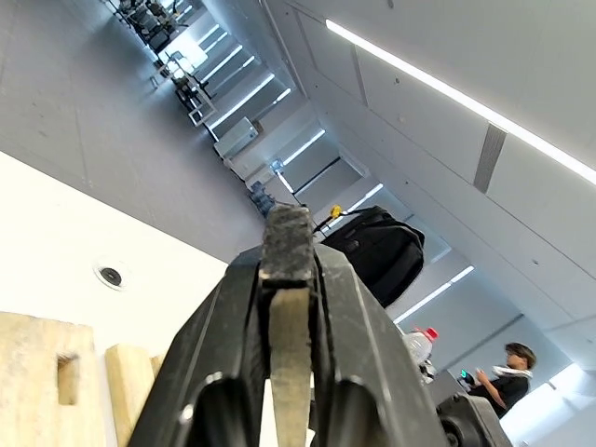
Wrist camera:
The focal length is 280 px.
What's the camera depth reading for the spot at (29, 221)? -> 12.2 in
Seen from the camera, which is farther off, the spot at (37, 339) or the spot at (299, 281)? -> The spot at (37, 339)
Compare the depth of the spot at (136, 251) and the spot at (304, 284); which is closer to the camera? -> The spot at (304, 284)
